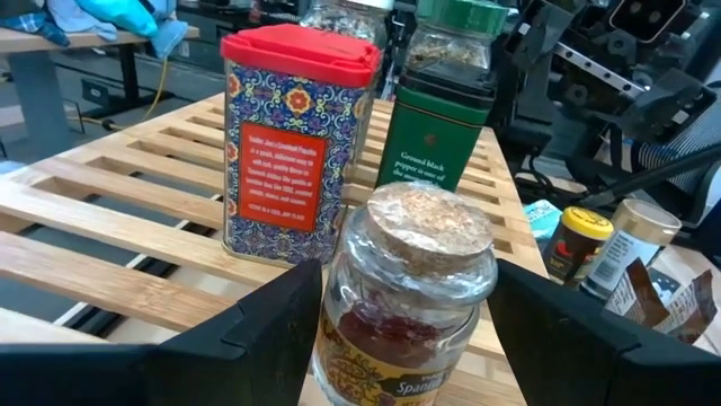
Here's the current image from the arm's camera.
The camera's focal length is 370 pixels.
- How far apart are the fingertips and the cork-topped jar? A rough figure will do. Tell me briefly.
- About 33 mm.
